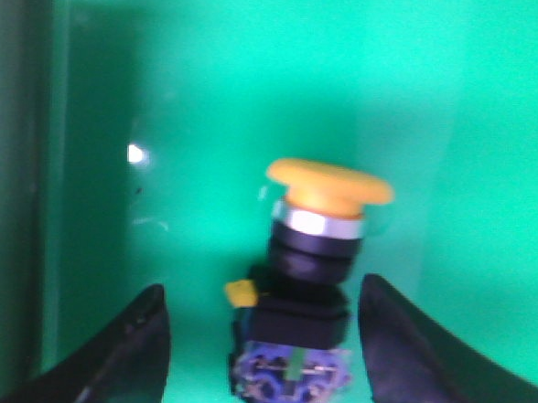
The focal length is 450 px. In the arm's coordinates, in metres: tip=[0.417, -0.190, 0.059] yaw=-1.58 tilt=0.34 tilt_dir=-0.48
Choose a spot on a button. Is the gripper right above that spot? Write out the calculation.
Button: pixel (307, 285)
Going straight down, the gripper lands at: (269, 314)
Error right in the picture ≈ 0.010 m
Error up in the picture ≈ 0.007 m
Picture right, in the arm's axes = (cos(yaw), sin(yaw)) = (cos(-1.58), sin(-1.58)) = (-0.009, -1.000)
Picture up, in the arm's axes = (-sin(yaw), cos(yaw)) = (1.000, -0.009)
Move = error right · picture right + error up · picture up = 0.010 · (-0.009, -1.000) + 0.007 · (1.000, -0.009) = (0.007, -0.010) m
Goal = tip + move = (0.417, -0.190) + (0.007, -0.010) = (0.424, -0.200) m
Length of the move = √(0.007² + (-0.010)²) = 0.012 m
Lined up (within 0.02 m)? 0.012 < 0.02, so yes
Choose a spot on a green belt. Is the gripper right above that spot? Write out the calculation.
Green belt: pixel (246, 93)
Going straight down, the gripper lands at: (269, 314)
Error right in the picture ≈ -0.002 m
Error up in the picture ≈ 0.061 m
Picture right, in the arm's axes = (cos(yaw), sin(yaw)) = (cos(-1.58), sin(-1.58)) = (-0.009, -1.000)
Picture up, in the arm's axes = (-sin(yaw), cos(yaw)) = (1.000, -0.009)
Move = error right · picture right + error up · picture up = -0.002 · (-0.009, -1.000) + 0.061 · (1.000, -0.009) = (0.061, 0.001) m
Goal = tip + move = (0.417, -0.190) + (0.061, 0.001) = (0.478, -0.189) m
Length of the move = √(0.061² + 0.001²) = 0.061 m
Lined up (within 0.02 m)? 0.061 ≥ 0.02, so no
